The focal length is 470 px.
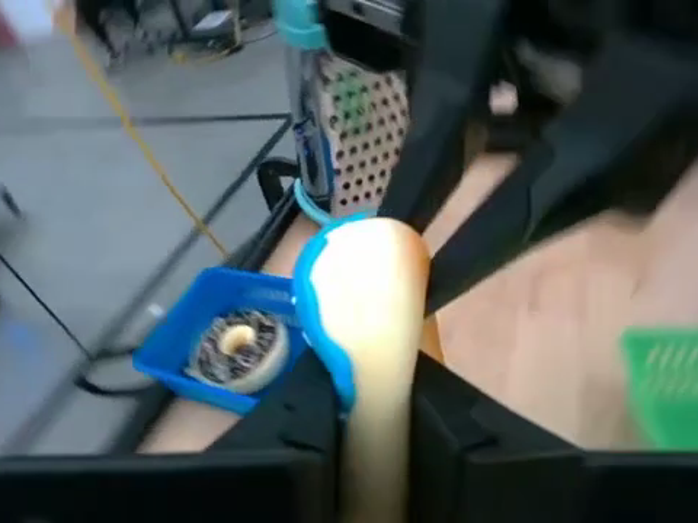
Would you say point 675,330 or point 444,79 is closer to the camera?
point 444,79

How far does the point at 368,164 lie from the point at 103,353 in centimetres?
148.3

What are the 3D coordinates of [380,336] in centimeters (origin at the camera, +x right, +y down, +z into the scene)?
(0.5, 1.3, 8.4)

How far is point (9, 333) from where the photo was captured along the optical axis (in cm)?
181.9

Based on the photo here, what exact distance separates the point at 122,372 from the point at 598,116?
1.644m

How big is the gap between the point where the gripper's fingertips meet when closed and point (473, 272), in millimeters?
35

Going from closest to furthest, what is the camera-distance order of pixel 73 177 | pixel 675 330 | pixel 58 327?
1. pixel 675 330
2. pixel 58 327
3. pixel 73 177

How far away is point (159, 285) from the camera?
1.857m

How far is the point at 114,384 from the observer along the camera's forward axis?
1.464m

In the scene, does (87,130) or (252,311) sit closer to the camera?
(252,311)

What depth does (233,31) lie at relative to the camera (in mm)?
3902

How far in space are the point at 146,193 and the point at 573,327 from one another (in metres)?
2.449

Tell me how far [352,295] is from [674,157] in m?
0.092

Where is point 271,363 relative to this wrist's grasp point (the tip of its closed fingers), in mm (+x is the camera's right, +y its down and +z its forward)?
(-62, 60, 254)

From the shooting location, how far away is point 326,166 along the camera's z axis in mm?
460

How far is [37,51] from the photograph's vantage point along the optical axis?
4.721 meters

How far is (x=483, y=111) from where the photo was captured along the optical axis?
0.137m

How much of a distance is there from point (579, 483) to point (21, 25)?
614.0 cm

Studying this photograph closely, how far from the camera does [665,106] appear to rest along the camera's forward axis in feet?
0.367

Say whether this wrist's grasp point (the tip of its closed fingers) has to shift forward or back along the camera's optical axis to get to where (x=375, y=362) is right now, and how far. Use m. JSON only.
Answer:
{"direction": "back", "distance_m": 0.028}

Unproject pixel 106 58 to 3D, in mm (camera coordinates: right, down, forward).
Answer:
(-2288, -1918, 4263)

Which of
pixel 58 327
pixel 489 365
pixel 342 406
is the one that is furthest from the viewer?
pixel 58 327

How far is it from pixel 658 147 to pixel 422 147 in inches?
2.15

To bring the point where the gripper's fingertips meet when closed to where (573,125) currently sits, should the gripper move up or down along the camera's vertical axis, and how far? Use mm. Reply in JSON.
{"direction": "up", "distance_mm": 53}

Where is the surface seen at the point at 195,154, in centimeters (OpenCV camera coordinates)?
(-89.1, -61.9, 266.8)

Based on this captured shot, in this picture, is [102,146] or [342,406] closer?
[342,406]

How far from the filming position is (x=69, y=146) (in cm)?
312.6
